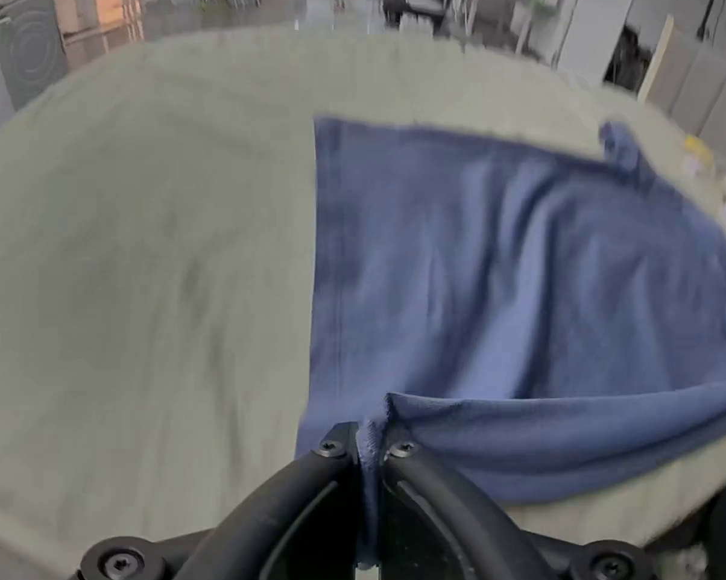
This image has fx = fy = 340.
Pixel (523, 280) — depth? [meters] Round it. 0.26 meters
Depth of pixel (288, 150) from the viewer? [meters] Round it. 0.34 meters
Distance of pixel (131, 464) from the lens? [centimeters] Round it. 16 centimeters
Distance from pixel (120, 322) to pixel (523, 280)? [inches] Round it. 12 inches
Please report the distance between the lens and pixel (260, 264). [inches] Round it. 10 inches
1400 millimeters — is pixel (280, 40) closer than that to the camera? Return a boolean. true
